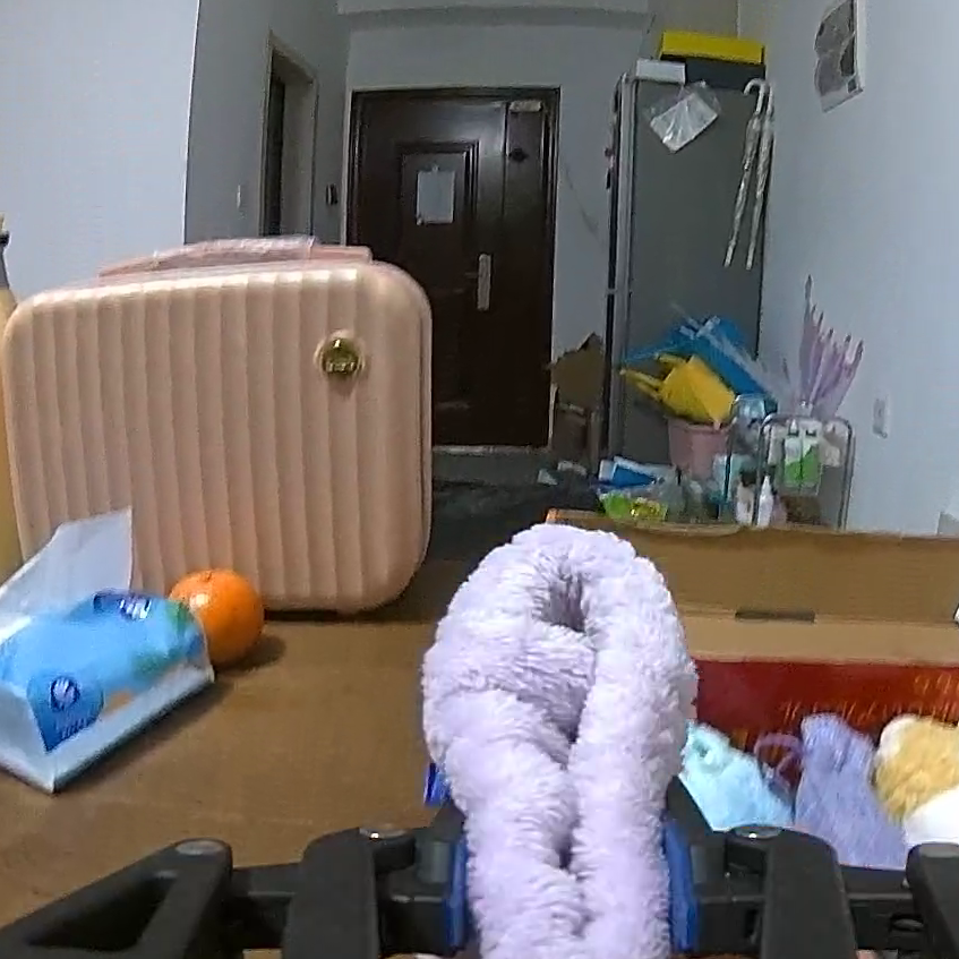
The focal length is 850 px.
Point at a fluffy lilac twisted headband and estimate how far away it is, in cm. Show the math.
Pixel: (556, 726)
Edges: (437, 770), (671, 778)
Size in the image = sqrt((671 - 437)^2 + (778 - 770)^2) = 234 px
Real size: about 3.6 cm
Depth = focal length * real size / size in the image = 850 * 3.6 / 234 = 13.1 cm
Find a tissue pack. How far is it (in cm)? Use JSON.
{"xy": [69, 675], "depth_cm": 35.9}
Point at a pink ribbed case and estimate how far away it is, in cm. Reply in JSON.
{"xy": [222, 443], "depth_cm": 51.5}
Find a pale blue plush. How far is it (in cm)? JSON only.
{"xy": [731, 777], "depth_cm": 33.3}
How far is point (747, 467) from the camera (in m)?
2.303
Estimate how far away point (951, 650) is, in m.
0.559
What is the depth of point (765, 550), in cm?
58.8
